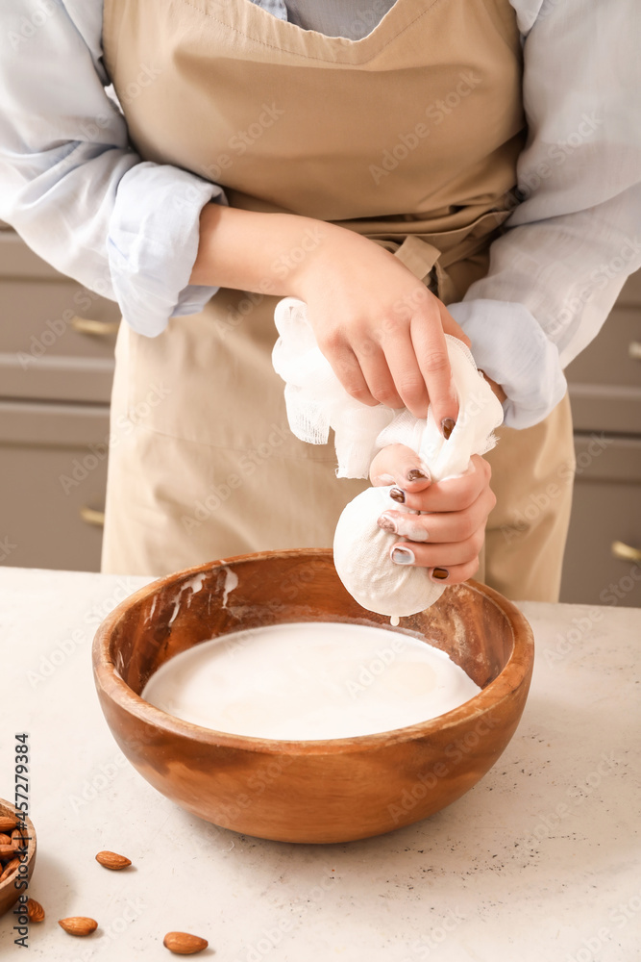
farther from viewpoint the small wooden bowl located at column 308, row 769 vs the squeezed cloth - The squeezed cloth.
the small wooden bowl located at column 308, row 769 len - 0.251 m.
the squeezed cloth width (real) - 0.115 m.
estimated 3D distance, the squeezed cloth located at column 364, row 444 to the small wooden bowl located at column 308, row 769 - 0.289 m.
